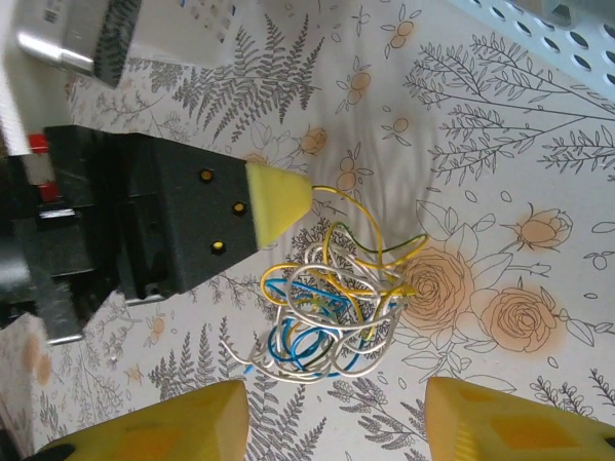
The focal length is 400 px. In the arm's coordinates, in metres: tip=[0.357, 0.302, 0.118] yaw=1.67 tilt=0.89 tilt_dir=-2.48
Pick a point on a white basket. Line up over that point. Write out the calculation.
White basket: at (603, 56)
Going straight down, the gripper lands at: (462, 378)
Error right in the picture ~ 0.071 m
Error up in the picture ~ 0.106 m
Picture right, in the arm's axes = (cos(yaw), sin(yaw)) = (cos(1.67), sin(1.67)) = (-0.099, 0.995)
Picture up, in the arm's axes = (-sin(yaw), cos(yaw)) = (-0.995, -0.099)
Move = error right * picture right + error up * picture up = 0.071 * (-0.099, 0.995) + 0.106 * (-0.995, -0.099) = (-0.112, 0.060) m
Target = tip + move = (0.357, 0.302) + (-0.112, 0.060) = (0.245, 0.362) m
Distance to move = sqrt((-0.112)**2 + 0.060**2) = 0.127 m
Lined up before moving (within 0.02 m)? 0.127 >= 0.02, so no
